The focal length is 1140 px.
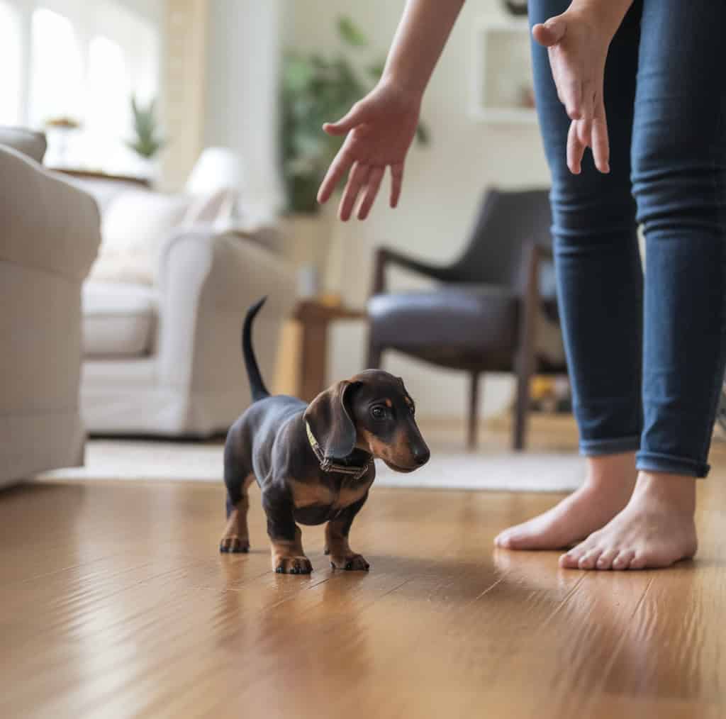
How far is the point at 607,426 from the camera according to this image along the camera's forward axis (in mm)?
1372

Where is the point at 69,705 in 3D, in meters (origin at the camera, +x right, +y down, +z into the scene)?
(-0.16, 0.19, 0.64)

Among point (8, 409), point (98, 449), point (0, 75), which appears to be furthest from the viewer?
point (0, 75)

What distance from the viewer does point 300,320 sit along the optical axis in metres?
4.72

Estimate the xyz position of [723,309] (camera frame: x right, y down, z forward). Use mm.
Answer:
(381, -53, 1203)

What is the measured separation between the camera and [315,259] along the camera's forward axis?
243 inches

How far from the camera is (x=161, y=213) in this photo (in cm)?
383

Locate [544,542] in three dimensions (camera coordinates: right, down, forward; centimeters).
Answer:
(21, 21, 132)

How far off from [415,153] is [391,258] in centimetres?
240

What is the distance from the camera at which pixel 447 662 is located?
0.75 meters

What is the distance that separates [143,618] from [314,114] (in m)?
5.14

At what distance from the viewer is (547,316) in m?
3.69

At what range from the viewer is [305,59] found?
6.04m

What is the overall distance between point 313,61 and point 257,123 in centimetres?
49

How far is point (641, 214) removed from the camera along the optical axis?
4.05 ft

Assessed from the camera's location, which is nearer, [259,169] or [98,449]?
[98,449]

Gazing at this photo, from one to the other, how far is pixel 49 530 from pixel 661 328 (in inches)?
30.8

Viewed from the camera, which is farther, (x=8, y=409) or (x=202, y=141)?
(x=202, y=141)

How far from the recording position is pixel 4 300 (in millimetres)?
1742

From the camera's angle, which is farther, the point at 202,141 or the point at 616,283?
the point at 202,141

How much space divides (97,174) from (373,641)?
363cm

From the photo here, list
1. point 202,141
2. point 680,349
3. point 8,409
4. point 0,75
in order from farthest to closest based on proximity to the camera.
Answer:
point 202,141
point 0,75
point 8,409
point 680,349

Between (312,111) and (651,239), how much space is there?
475 centimetres
